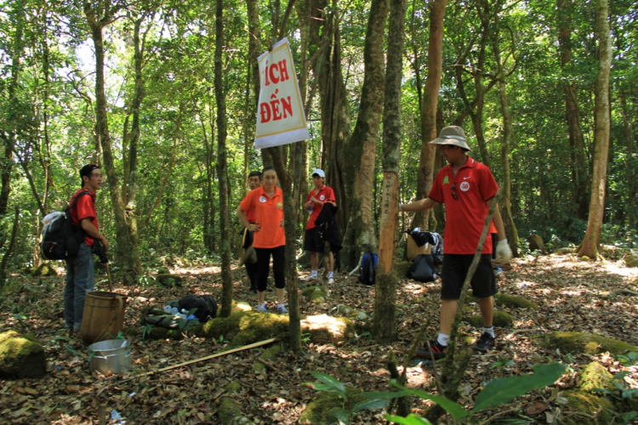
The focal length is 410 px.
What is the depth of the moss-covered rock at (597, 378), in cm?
298.0
